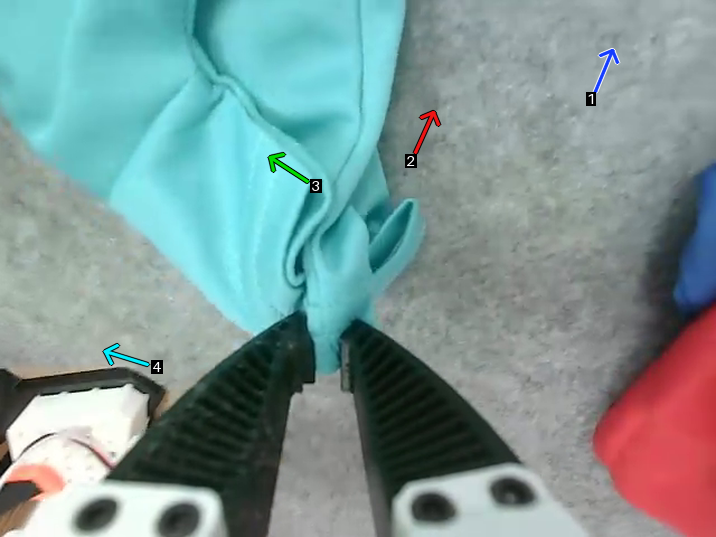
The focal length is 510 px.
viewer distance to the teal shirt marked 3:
0.12 m
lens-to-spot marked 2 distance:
0.13 m
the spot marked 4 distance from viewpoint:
0.19 m
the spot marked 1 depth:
0.12 m
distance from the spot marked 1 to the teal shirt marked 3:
0.08 m
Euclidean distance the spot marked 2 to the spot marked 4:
0.15 m
